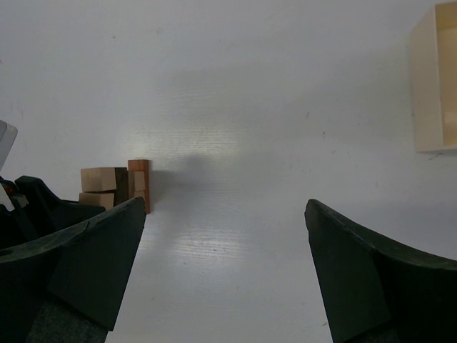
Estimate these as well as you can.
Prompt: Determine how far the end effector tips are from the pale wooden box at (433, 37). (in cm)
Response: 33.9 cm

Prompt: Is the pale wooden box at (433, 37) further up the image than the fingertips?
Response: yes

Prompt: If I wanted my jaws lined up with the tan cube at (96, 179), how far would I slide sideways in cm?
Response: 16.8 cm to the left

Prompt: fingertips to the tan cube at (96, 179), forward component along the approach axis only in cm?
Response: 13.2 cm

